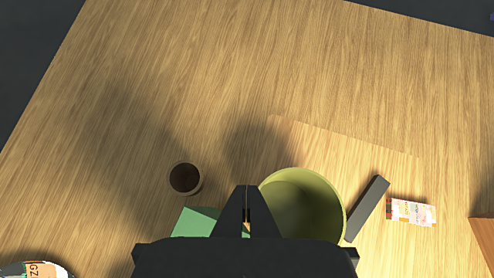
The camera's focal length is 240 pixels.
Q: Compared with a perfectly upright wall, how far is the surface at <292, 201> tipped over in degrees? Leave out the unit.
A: 90
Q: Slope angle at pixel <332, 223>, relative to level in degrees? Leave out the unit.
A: 89
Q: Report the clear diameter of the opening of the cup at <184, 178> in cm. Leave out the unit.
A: 4.4
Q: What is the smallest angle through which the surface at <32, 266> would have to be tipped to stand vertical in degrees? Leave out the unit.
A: 61
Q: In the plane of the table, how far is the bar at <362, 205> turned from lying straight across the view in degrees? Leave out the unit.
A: 50
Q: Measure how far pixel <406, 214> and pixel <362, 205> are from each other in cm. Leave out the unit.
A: 7.9
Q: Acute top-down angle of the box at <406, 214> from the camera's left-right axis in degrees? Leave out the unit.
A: 9
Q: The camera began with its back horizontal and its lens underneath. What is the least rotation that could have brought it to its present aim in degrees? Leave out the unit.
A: 16
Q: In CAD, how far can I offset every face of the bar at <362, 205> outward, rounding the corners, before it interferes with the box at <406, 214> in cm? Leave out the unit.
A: 1.4
